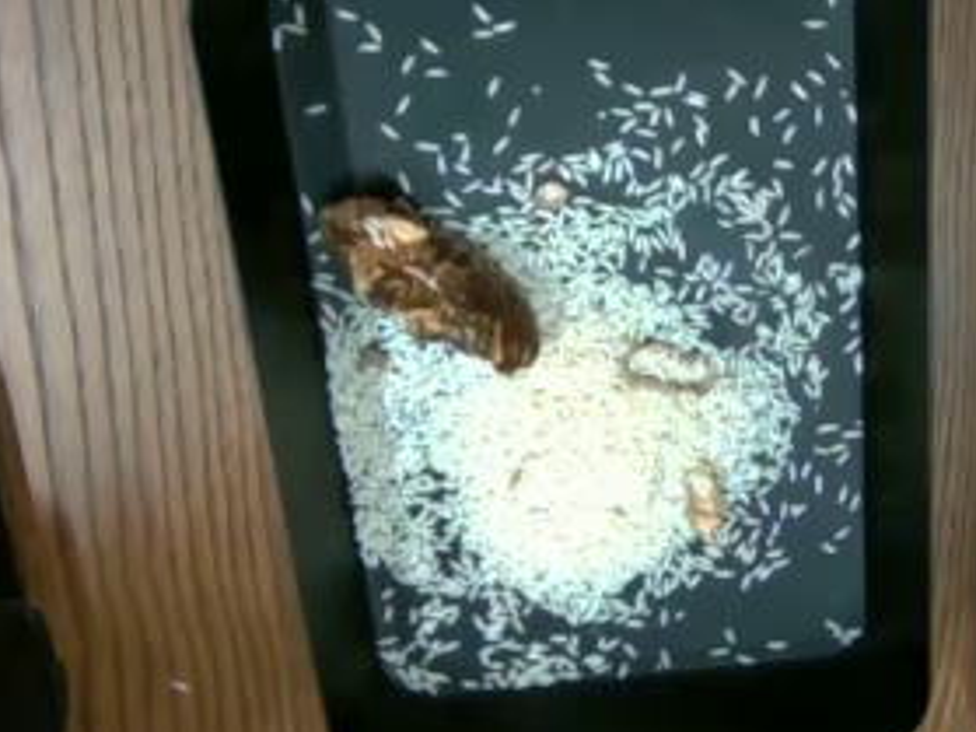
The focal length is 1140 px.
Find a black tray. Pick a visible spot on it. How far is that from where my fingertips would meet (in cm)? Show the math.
Where the fingertips would meet: at (600, 668), depth ~ 9.5 cm
Black tray: at (809, 705), depth ~ 39.4 cm
Ahead = object depth - fingertip depth = 39.4 - 9.5 = 29.9 cm
Right of the fingertips ~ 7.0 cm
Down from the fingertips ~ 11.9 cm
Total distance = sqrt(ahead**2 + right**2 + down**2) = sqrt(29.9**2 + 7.0**2 + 11.9**2) = 32.9 cm
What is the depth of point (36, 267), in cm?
33.9
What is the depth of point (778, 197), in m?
0.339
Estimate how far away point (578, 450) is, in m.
0.361
